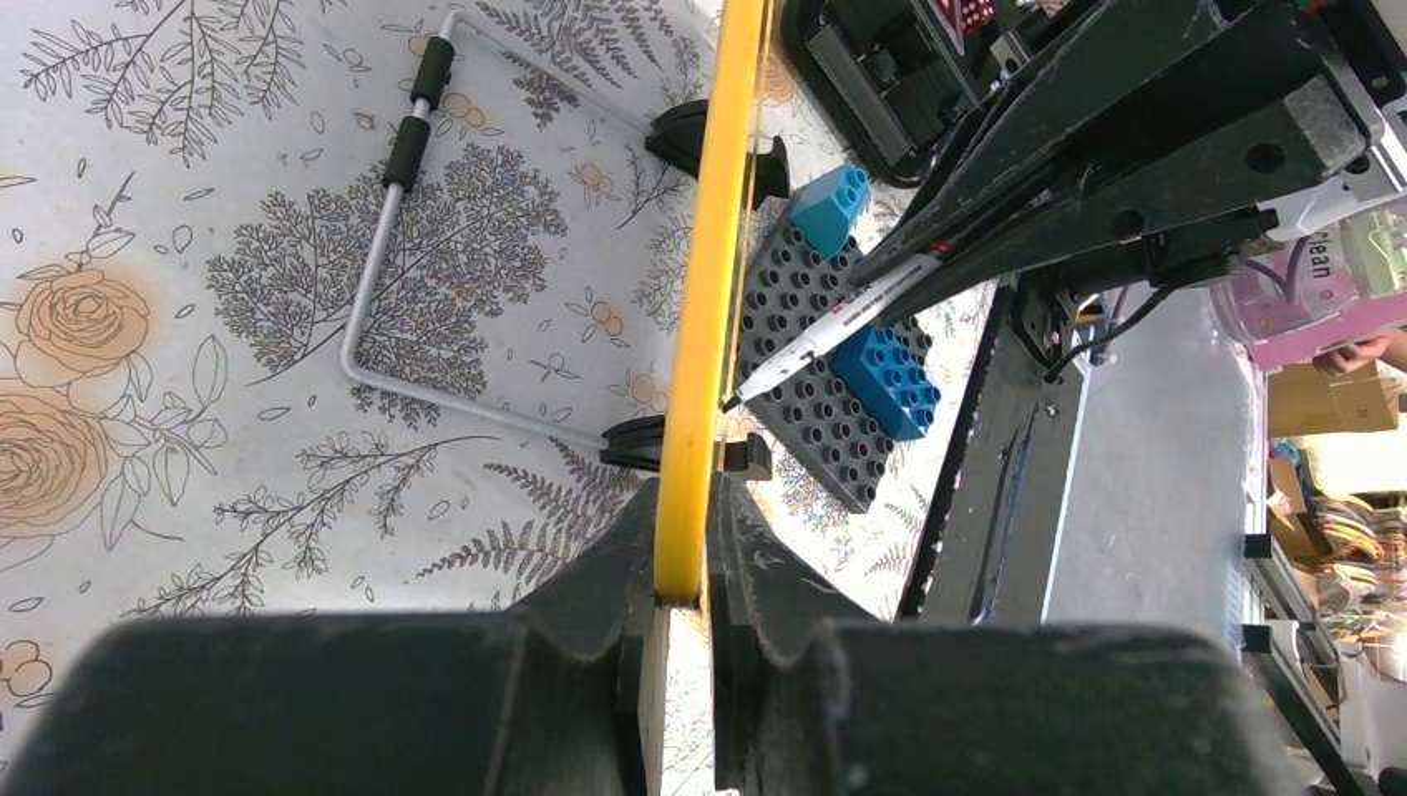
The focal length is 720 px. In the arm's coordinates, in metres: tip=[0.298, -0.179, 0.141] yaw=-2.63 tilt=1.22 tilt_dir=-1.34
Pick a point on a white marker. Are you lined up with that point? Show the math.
White marker: pixel (856, 310)
Where the gripper would land if it went straight down: (472, 531)
Offset right in the picture ≈ 0.078 m
Offset up in the picture ≈ 0.067 m
Picture right, in the arm's axes = (cos(yaw), sin(yaw)) = (cos(-2.63), sin(-2.63)) = (-0.872, -0.490)
Picture up, in the arm's axes = (-sin(yaw), cos(yaw)) = (0.490, -0.872)
Move = offset right × picture right + offset up × picture up = 0.078 × (-0.872, -0.490) + 0.067 × (0.490, -0.872) = (-0.035, -0.097) m
New position = tip + move = (0.298, -0.179) + (-0.035, -0.097) = (0.263, -0.276) m
Length of the move = √((-0.035)² + (-0.097)²) = 0.103 m
Lined up (within 0.02 m)? 0.103 ≥ 0.02, so no
